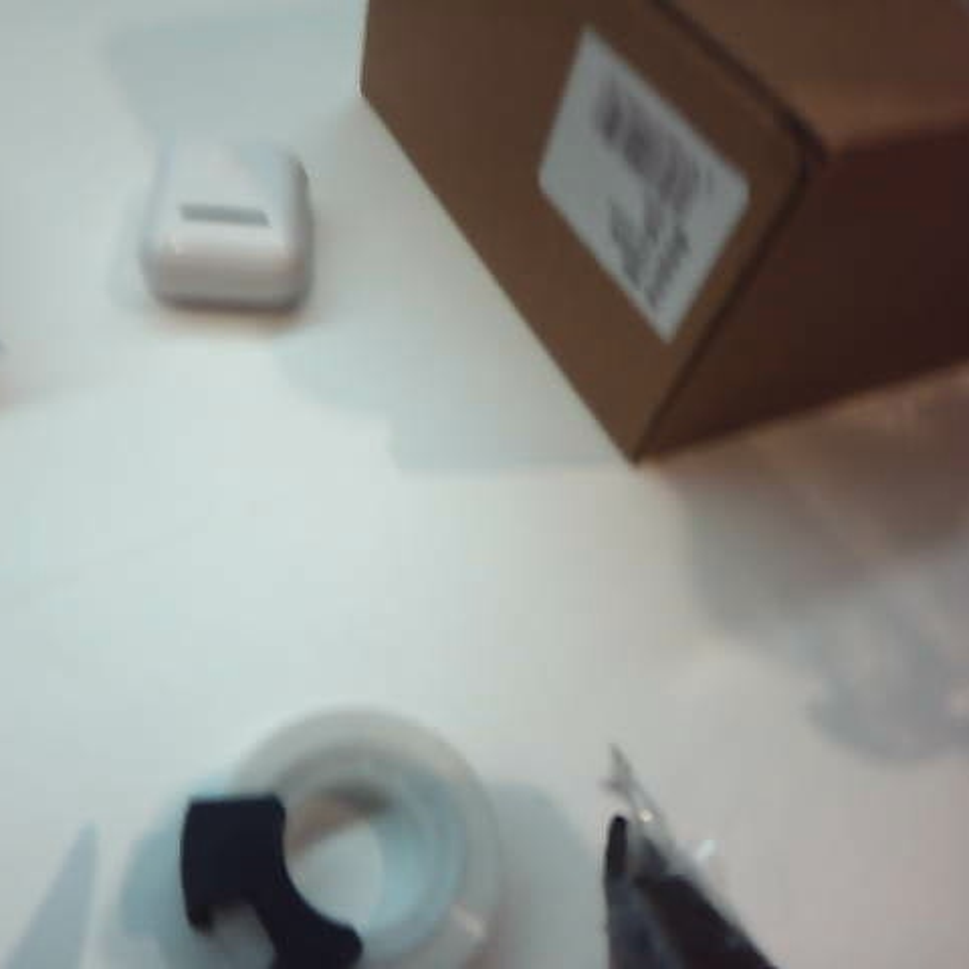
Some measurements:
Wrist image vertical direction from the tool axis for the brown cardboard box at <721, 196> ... up
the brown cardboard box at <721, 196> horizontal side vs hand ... right
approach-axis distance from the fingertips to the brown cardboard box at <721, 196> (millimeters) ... 109
